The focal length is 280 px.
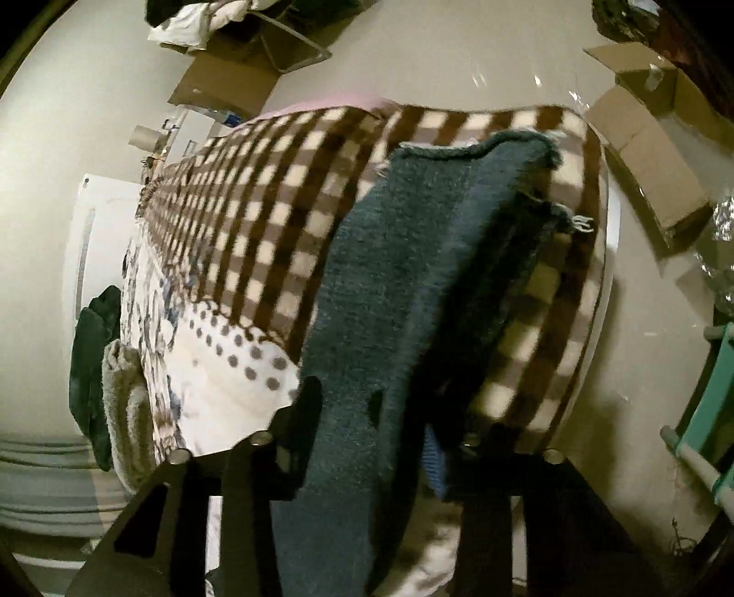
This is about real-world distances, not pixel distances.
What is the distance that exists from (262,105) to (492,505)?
6.616 feet

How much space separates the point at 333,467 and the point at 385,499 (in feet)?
0.110

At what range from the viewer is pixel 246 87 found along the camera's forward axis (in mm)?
1200

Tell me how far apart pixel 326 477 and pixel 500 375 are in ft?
0.313

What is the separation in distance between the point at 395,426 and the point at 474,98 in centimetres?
85.2

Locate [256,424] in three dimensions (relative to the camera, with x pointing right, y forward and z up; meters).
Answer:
(-0.077, 0.165, -0.076)

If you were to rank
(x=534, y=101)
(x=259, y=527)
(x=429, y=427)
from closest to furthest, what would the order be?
(x=259, y=527) < (x=429, y=427) < (x=534, y=101)

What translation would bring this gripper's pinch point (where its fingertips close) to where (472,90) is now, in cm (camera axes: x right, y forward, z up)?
(29.1, 45.8, 67.3)

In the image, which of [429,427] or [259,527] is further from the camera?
[429,427]

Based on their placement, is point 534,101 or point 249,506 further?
point 534,101

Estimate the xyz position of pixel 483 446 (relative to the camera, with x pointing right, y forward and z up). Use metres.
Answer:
(0.032, 0.070, -0.039)

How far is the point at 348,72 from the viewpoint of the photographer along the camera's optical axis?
2.985 ft

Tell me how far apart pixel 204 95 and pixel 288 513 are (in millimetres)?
1913

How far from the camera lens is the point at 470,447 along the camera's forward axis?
0.228 feet

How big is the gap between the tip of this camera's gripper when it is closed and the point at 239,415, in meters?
0.109

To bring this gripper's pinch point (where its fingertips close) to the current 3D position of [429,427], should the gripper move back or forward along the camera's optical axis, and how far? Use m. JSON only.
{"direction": "back", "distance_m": 0.047}

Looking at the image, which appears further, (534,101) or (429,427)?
(534,101)

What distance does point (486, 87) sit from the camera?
56.2cm

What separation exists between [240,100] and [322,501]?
194.2cm

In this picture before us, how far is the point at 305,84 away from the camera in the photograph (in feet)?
3.580

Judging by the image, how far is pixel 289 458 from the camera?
69mm

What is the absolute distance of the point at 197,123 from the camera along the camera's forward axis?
1.108 metres

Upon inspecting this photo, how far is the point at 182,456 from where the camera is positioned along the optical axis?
2.45 inches

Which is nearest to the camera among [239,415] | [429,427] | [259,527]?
[259,527]

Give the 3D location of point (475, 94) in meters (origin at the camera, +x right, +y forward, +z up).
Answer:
(0.296, 0.583, 0.615)

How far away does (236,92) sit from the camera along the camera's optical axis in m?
1.172

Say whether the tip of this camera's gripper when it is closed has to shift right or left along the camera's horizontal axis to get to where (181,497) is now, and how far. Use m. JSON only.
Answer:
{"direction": "left", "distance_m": 0.050}
